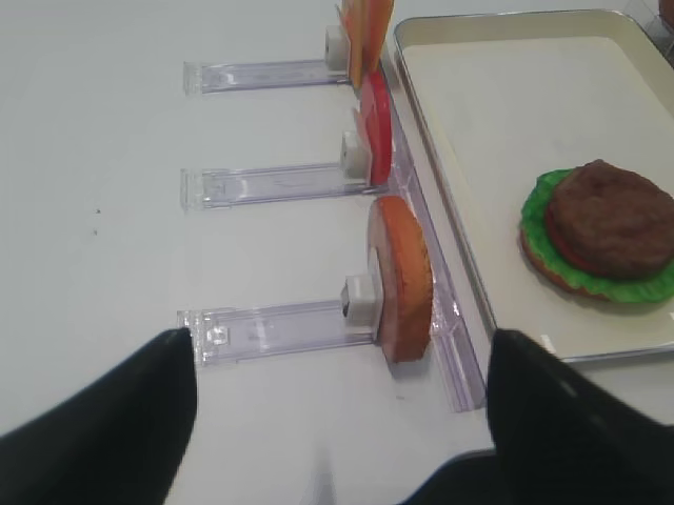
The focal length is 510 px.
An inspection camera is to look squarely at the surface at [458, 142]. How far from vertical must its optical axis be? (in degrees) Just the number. 1
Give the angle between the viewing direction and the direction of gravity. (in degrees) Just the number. 33
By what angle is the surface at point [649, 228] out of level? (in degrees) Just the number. 1
